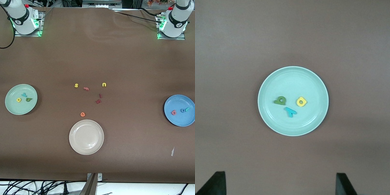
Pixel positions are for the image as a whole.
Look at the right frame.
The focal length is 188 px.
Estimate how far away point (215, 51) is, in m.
0.525
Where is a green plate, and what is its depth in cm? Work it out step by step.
Position in the image: (278, 125)
Edge pixels: (268, 76), (318, 126)
Span in pixels = sqrt((318 - 268)^2 + (126 - 76)^2) = 71 px
Actual span ≈ 20.1 cm
Distance from the camera = focal length * actual span / span in pixels = 188 * 20.1 / 71 = 53.2 cm
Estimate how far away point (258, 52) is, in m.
0.524
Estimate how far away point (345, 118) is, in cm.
55.7
